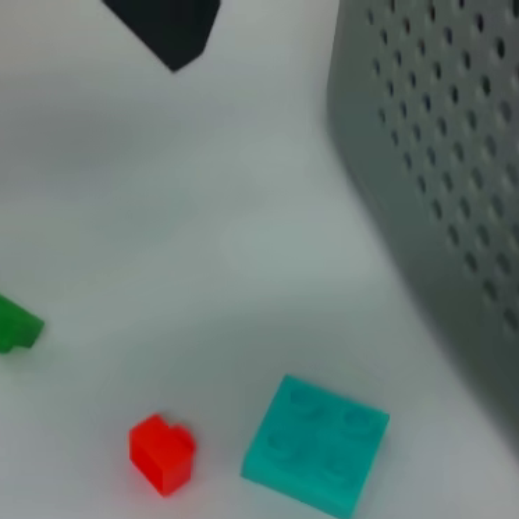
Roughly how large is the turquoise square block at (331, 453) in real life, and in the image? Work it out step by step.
Actual span ≈ 3.1 cm
Edges: (261, 425), (371, 469)
Span in the image = √((371 − 261)² + (469 − 425)²) = 118 px
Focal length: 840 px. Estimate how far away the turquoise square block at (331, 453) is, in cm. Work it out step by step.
Depth = focal length × actual span ÷ span in the image = 840 × 3.1 ÷ 118 = 22.1 cm
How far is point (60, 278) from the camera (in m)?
0.273
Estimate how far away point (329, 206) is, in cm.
29.4
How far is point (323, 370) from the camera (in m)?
0.253
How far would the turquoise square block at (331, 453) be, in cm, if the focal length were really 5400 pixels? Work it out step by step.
Depth = focal length × actual span ÷ span in the image = 5400 × 3.1 ÷ 118 = 141.9 cm
